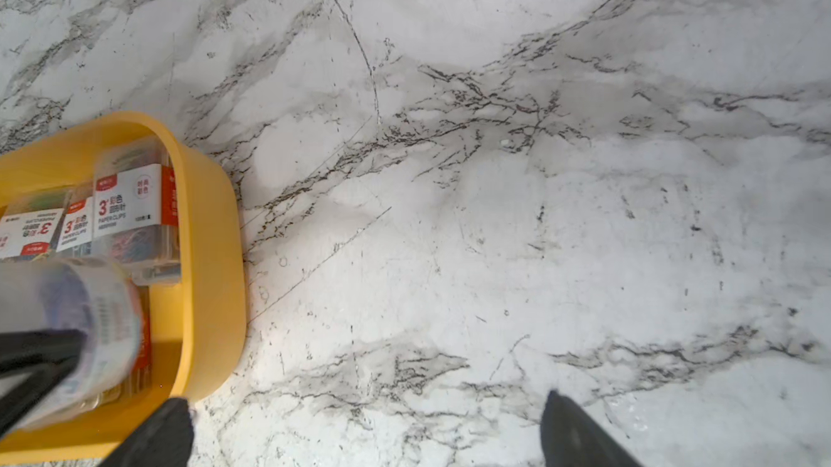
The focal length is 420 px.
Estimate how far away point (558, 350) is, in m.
0.206
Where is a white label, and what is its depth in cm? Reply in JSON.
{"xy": [130, 190], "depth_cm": 24.1}
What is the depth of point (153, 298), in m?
0.287
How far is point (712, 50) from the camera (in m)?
0.206
